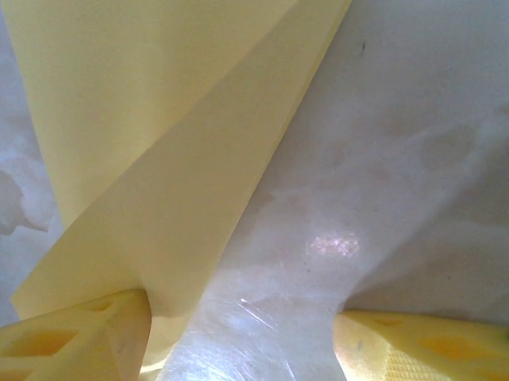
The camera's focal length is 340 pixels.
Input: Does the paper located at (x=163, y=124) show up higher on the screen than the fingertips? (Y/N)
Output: Y.
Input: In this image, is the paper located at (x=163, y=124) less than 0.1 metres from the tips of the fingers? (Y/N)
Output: Y.
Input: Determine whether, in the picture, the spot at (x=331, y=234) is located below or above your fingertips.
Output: Above.
